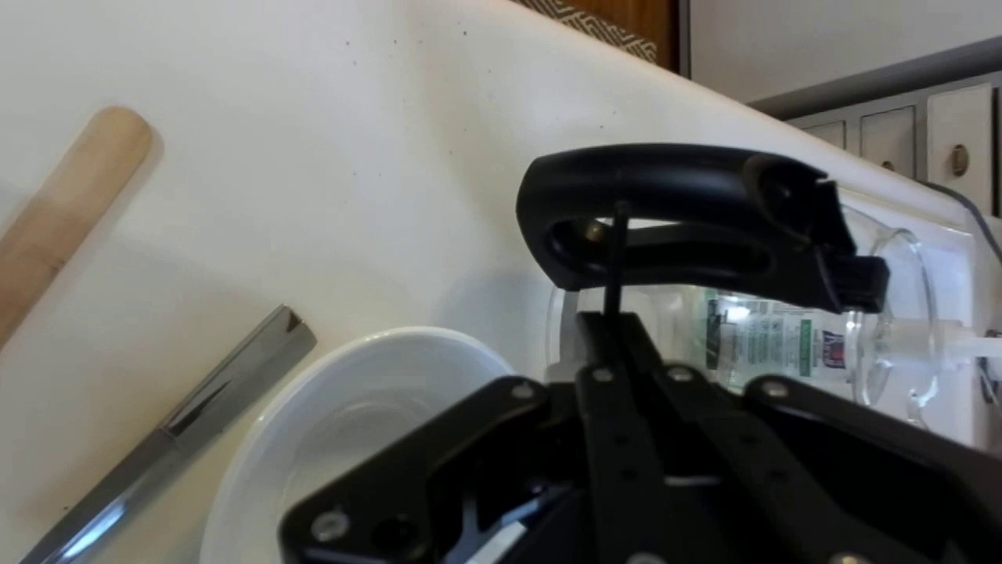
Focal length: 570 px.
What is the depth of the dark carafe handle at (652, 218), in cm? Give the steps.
Real size ≈ 11.9 cm
Edges: (515, 207), (850, 236)
Size in the image = √((850 − 515)² + (236 − 207)²) = 336 px
Distance = focal length × real size ÷ size in the image = 570 × 11.9 ÷ 336 = 20.2 cm
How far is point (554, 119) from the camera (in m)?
0.293
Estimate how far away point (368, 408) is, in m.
0.218
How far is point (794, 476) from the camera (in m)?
0.089
